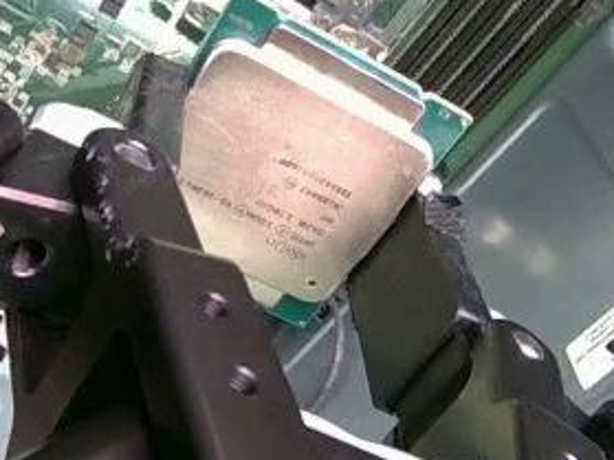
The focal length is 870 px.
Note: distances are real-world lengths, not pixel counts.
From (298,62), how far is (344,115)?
1.1 cm

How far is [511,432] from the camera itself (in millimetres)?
101

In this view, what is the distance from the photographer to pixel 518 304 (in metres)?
0.26

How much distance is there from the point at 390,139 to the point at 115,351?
0.07 m

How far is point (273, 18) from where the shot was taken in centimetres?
13.7

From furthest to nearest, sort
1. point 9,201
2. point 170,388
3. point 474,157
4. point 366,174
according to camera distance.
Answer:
point 474,157, point 366,174, point 9,201, point 170,388

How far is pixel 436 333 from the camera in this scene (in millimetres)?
133

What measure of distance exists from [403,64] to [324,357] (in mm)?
119

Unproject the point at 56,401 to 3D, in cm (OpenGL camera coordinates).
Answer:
(-2.8, -1.9, -9.7)

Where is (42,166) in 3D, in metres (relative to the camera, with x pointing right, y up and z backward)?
(-0.034, 0.008, -0.110)

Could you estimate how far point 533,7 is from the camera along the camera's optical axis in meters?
0.29

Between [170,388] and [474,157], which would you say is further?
[474,157]

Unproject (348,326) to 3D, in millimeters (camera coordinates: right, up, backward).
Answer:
(16, -37, -341)

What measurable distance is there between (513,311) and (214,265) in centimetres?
18.5

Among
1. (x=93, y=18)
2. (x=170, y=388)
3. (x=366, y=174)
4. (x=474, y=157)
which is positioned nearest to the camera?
(x=170, y=388)

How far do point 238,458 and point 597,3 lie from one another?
25.8 centimetres

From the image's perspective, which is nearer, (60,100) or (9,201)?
(9,201)

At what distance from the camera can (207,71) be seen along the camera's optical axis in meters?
0.14

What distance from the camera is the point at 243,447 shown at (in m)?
0.07

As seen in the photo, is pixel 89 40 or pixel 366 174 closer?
pixel 366 174

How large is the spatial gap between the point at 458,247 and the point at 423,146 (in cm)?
1.8

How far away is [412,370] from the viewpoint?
13.5 cm

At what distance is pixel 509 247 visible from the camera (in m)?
0.28
